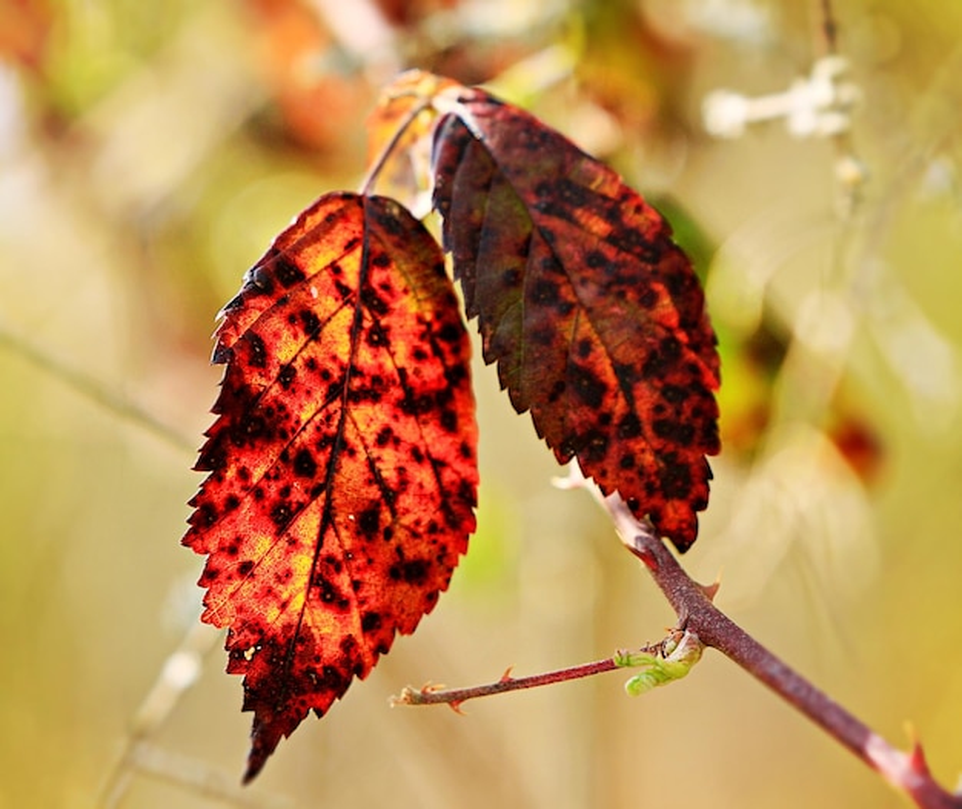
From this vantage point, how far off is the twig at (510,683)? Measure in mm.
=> about 145 mm
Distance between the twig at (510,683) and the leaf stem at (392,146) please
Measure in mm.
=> about 64 mm
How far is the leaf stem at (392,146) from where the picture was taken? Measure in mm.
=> about 179 mm
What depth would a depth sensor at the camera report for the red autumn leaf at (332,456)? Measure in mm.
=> about 161 mm
